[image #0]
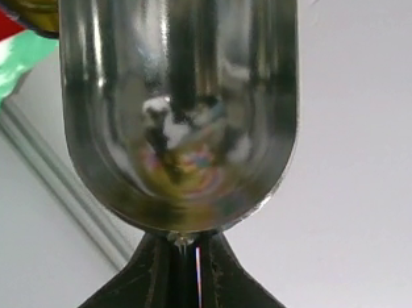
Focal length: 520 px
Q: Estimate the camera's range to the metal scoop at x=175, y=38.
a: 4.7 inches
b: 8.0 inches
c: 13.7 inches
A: a
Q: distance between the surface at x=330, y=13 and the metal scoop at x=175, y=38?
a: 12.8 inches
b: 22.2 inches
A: a
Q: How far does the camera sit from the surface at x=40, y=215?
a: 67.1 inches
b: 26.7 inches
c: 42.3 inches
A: b
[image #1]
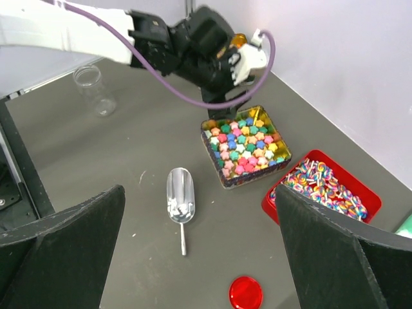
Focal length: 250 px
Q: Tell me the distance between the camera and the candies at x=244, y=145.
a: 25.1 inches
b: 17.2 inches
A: a
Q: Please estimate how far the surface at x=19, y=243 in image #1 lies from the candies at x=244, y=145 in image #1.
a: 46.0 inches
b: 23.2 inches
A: b
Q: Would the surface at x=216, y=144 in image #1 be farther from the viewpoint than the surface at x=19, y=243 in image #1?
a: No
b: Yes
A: b
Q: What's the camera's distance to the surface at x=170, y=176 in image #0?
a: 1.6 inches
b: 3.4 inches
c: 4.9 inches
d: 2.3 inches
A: c
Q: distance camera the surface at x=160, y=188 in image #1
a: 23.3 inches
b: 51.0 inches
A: a
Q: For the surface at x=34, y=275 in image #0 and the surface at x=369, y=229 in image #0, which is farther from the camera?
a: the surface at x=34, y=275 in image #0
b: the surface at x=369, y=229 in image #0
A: a
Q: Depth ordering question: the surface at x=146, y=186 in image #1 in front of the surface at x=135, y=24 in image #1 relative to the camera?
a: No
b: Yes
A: a
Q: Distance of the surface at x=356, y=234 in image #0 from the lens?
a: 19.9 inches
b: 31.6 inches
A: a
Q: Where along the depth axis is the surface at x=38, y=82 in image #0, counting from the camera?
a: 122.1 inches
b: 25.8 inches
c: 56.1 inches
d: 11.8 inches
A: b
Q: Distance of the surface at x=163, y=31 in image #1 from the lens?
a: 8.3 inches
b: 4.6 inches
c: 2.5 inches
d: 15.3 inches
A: d
